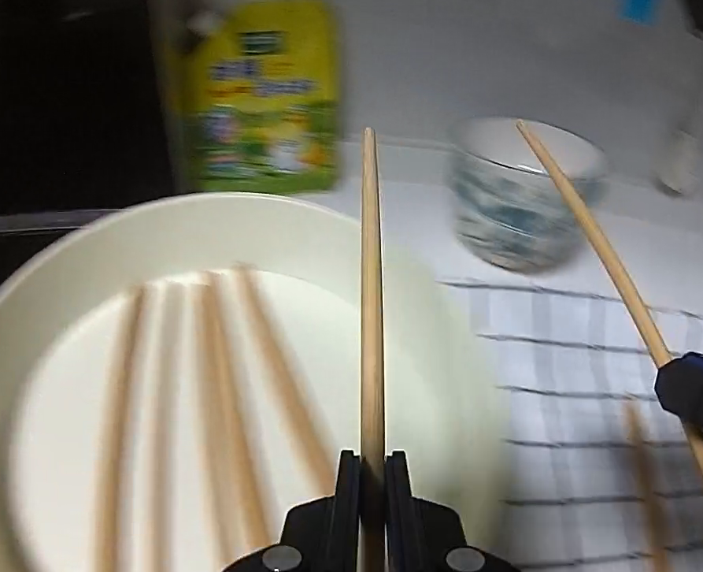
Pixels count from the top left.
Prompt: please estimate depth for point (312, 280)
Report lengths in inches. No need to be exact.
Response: Approximately 13 in.

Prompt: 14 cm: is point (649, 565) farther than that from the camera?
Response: Yep

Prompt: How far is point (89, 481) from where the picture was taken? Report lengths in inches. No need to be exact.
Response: Maybe 9 in.

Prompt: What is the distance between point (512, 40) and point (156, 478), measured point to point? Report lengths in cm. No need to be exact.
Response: Best guess: 42 cm.

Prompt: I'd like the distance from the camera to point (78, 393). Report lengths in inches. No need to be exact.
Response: 10 in from the camera.

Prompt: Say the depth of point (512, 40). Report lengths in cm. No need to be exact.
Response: 36 cm or so.

